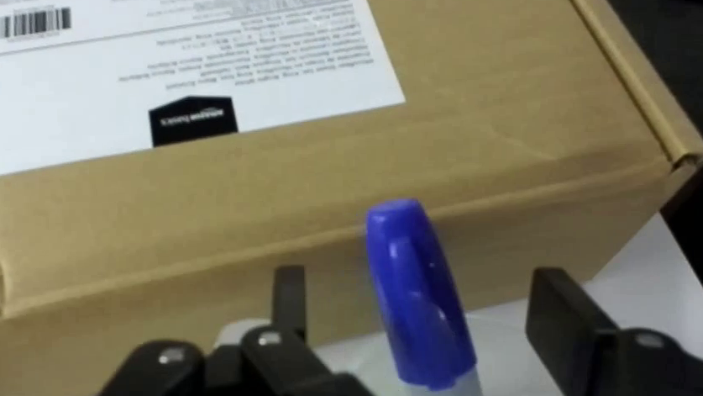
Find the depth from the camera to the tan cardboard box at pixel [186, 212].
About 0.175 m from the camera.
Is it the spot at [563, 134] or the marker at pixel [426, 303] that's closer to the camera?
The marker at pixel [426, 303] is in front.
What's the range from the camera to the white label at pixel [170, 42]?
0.211 m or so.
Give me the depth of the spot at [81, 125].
0.190 m from the camera.
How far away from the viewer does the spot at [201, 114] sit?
0.194 m from the camera.
